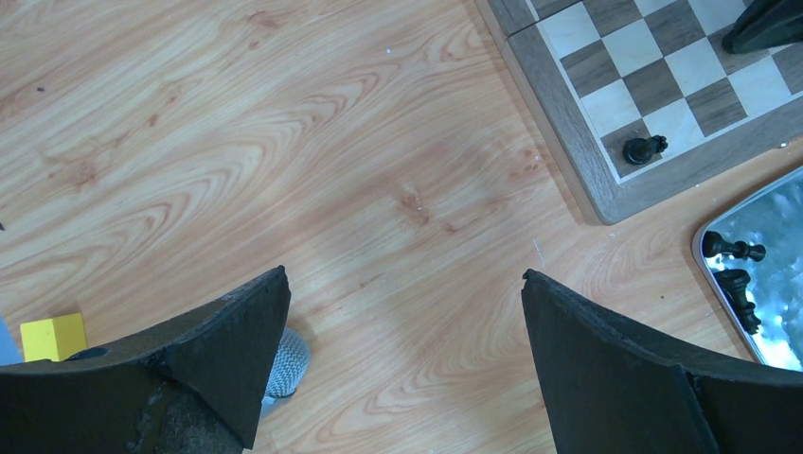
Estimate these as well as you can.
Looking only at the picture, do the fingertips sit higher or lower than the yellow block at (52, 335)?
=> higher
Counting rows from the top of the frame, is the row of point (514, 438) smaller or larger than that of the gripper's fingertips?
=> larger
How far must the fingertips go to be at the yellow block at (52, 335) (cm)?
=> about 29.3 centimetres
